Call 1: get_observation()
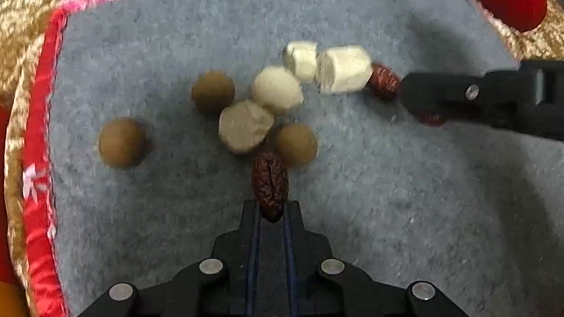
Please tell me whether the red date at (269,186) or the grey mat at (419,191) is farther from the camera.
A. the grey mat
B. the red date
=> A
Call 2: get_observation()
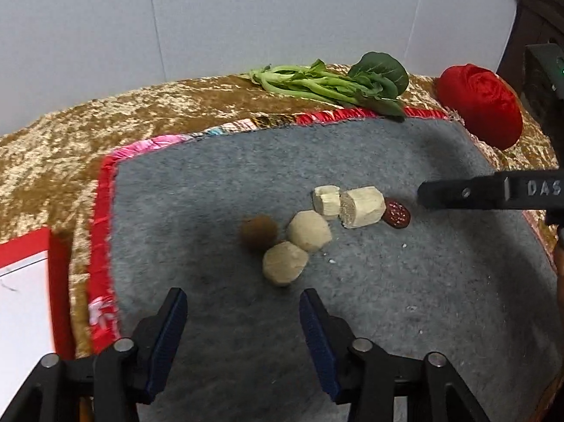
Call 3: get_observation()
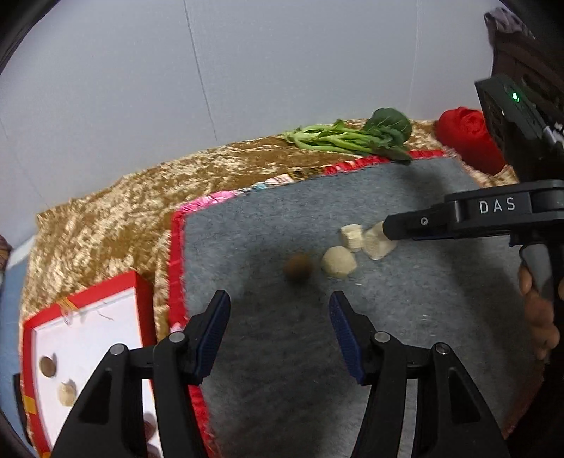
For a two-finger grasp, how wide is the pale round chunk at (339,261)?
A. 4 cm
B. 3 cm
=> B
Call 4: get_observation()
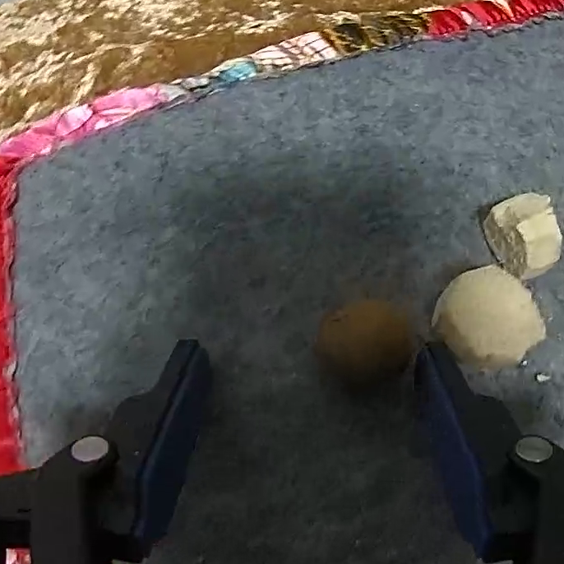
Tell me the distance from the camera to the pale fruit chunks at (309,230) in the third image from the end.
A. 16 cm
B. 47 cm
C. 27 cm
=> A
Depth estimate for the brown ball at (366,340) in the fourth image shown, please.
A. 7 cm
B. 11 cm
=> B
